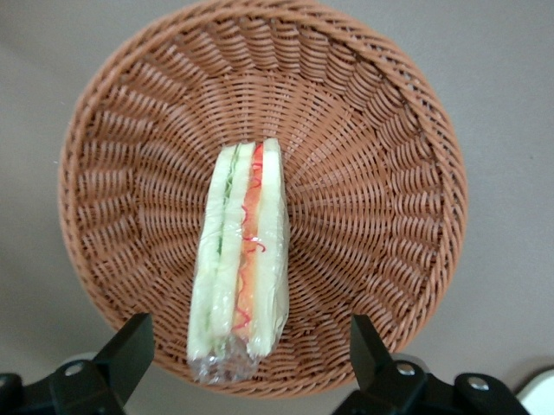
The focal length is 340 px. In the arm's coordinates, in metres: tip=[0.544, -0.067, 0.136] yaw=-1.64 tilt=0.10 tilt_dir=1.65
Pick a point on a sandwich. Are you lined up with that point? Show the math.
Sandwich: pixel (243, 260)
Spot straight below the gripper: (262, 293)
Offset right in the picture ≈ -0.012 m
Offset up in the picture ≈ 0.016 m
Picture right, in the arm's axes = (cos(yaw), sin(yaw)) = (cos(-1.64), sin(-1.64)) = (-0.069, -0.998)
Picture up, in the arm's axes = (-sin(yaw), cos(yaw)) = (0.998, -0.069)
Move = offset right · picture right + offset up · picture up = -0.012 · (-0.069, -0.998) + 0.016 · (0.998, -0.069) = (0.017, 0.011) m
Target = tip + move = (0.544, -0.067) + (0.017, 0.011) = (0.561, -0.056) m
Distance to move = √(0.017² + 0.011²) = 0.02025 m
Lined up (within 0.02 m)? 0.02025 ≥ 0.02, so no
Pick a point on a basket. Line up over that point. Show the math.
Basket: pixel (372, 173)
Spot straight below the gripper: (262, 293)
Offset right in the picture ≈ 0.077 m
Offset up in the picture ≈ 0.062 m
Picture right, in the arm's axes = (cos(yaw), sin(yaw)) = (cos(-1.64), sin(-1.64)) = (-0.069, -0.998)
Picture up, in the arm's axes = (-sin(yaw), cos(yaw)) = (0.998, -0.069)
Move = offset right · picture right + offset up · picture up = 0.077 · (-0.069, -0.998) + 0.062 · (0.998, -0.069) = (0.057, -0.081) m
Target = tip + move = (0.544, -0.067) + (0.057, -0.081) = (0.601, -0.148) m
Distance to move = √(0.057² + (-0.081)²) = 0.099 m
Already lined up (within 0.02 m)? 0.099 ≥ 0.02, so no
